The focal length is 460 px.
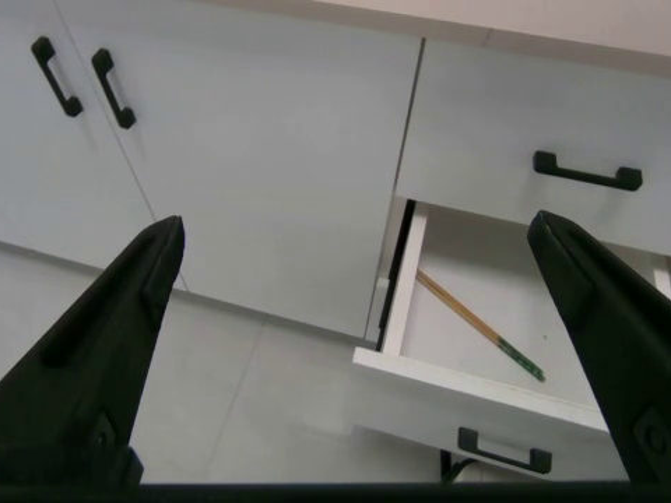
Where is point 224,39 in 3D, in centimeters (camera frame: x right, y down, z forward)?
(-10.9, -20.8, 44.5)

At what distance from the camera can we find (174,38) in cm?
45.8

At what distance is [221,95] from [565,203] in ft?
1.30

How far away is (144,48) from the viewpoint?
1.569 ft

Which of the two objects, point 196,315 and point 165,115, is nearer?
point 165,115

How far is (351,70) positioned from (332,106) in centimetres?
5.0

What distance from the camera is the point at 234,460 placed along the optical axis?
2.839ft

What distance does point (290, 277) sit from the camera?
786mm

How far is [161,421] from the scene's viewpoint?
901mm

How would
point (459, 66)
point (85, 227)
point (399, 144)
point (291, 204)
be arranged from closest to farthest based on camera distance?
point (459, 66) < point (399, 144) < point (291, 204) < point (85, 227)

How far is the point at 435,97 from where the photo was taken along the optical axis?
1.427 feet

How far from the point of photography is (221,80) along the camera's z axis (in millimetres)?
486

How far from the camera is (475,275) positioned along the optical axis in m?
0.70

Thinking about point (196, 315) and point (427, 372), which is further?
point (196, 315)

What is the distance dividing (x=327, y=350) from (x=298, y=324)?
9.0 cm

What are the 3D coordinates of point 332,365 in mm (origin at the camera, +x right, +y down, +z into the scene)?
(-8, 248, 987)

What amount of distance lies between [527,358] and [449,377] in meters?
0.25

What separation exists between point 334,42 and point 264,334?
0.73m

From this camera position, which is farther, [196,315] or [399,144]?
[196,315]

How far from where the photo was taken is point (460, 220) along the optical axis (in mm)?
753

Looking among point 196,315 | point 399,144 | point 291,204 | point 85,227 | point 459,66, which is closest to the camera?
point 459,66

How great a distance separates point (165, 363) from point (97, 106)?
0.59 meters

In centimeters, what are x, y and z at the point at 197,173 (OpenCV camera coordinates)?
(-19.0, -10.7, 62.5)
